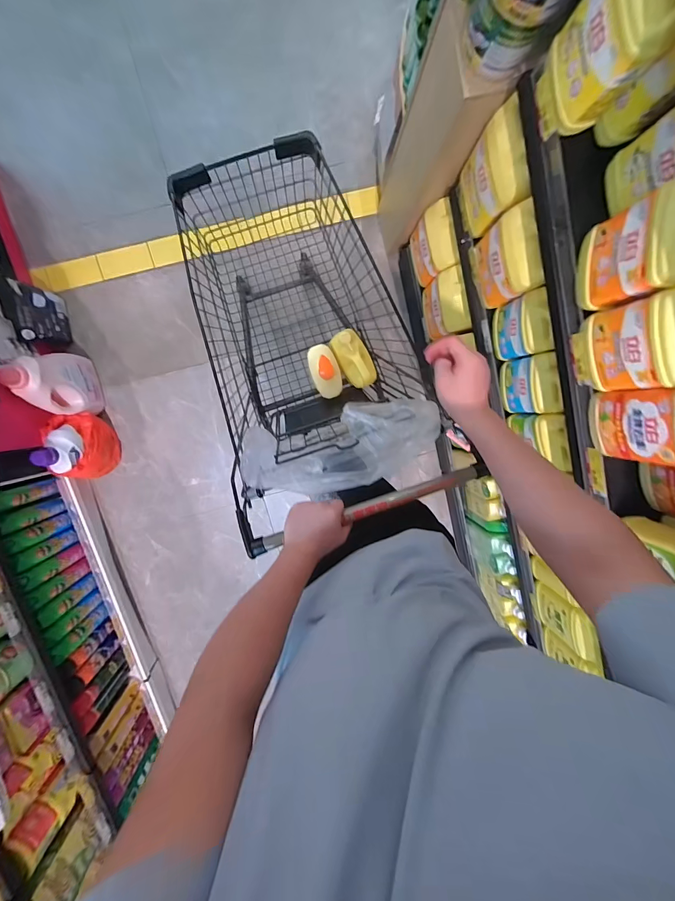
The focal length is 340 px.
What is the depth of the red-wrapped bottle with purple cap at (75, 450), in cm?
125.3
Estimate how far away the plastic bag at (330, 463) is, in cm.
65.4
